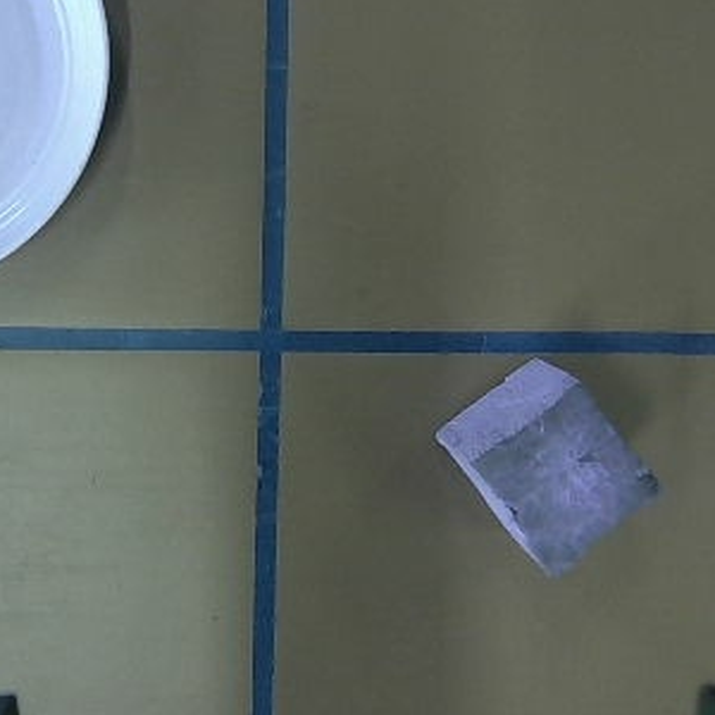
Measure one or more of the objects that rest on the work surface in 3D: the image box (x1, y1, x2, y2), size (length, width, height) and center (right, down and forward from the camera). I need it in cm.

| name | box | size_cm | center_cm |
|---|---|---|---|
| purple cube | [436, 360, 660, 577] | [6.8, 6.0, 6.0] | [7.7, 4.3, 49.0] |

